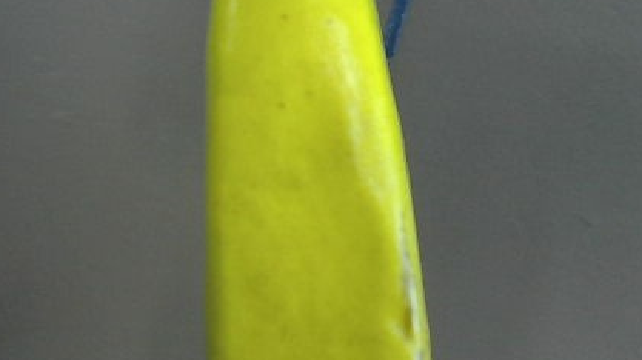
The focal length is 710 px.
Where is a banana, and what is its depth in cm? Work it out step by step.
Position in the image: (319, 337)
Edges: (209, 202), (409, 191)
Apparent size = sqrt((409 - 209)**2 + (202 - 191)**2) = 200 px
Physical size ~ 3.3 cm
Depth = focal length * physical size / apparent size = 710 * 3.3 / 200 = 11.7 cm
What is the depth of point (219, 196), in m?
0.12
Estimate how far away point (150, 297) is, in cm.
39.2
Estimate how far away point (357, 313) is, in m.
0.11
